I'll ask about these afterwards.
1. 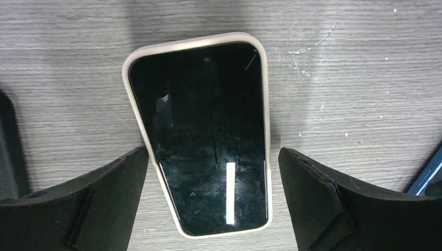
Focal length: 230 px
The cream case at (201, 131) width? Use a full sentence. Edge to edge, the cream case at (201, 131) spans 7.7 centimeters.
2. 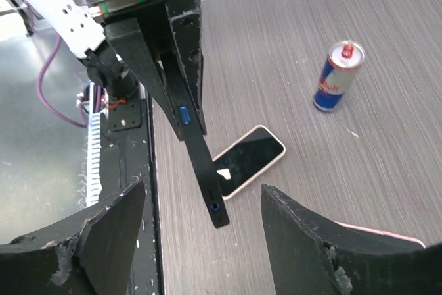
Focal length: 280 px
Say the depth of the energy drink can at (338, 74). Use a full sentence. In this image, the depth of the energy drink can at (338, 74) is roughly 43.9 centimeters.
